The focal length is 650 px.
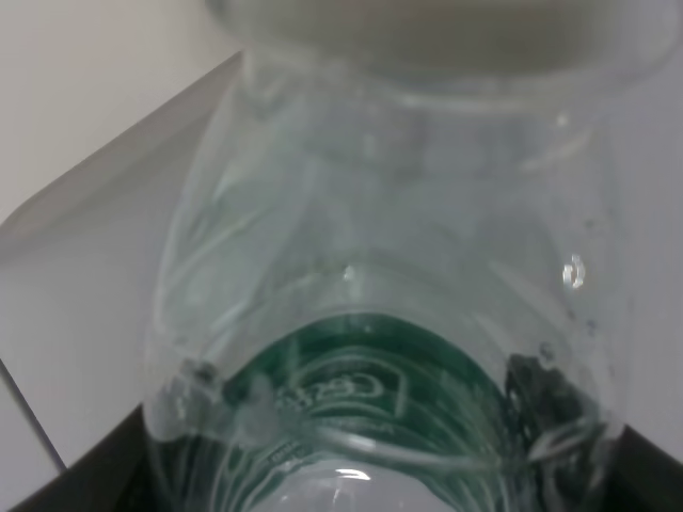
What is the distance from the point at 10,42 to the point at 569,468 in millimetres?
181

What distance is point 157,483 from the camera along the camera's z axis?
108mm

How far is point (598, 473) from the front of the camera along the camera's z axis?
10.1 cm

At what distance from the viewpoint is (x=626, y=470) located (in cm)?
9.2

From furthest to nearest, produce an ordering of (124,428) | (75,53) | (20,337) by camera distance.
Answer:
1. (20,337)
2. (75,53)
3. (124,428)

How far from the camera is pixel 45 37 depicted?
0.645ft

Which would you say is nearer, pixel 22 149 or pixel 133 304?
pixel 22 149

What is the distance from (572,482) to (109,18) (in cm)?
19.1

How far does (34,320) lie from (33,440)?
0.06m

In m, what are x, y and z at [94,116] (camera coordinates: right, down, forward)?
(-0.089, -0.050, 0.233)

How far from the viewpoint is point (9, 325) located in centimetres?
30.6

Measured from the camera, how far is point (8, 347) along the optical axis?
30.9 centimetres

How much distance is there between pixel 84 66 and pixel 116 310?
13.2cm

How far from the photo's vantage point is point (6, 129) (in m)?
0.21

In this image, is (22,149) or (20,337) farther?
(20,337)

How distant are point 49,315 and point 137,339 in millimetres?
41

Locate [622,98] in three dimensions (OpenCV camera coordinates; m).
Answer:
(0.120, -0.068, 0.284)

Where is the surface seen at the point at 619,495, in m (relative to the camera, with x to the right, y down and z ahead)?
(0.039, 0.034, 0.094)

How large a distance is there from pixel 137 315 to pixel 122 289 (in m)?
0.01

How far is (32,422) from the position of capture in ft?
1.01

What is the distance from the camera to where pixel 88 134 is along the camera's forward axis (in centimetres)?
23.8

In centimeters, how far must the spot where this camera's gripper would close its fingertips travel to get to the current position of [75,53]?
15.8

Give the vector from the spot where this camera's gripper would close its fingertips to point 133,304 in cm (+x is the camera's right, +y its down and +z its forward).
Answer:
(-10.3, -0.7, 19.4)

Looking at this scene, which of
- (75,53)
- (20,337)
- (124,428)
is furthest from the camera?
(20,337)

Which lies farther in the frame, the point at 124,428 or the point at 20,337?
the point at 20,337

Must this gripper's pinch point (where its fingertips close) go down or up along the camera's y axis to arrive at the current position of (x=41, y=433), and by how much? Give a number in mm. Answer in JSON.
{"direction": "down", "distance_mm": 54}
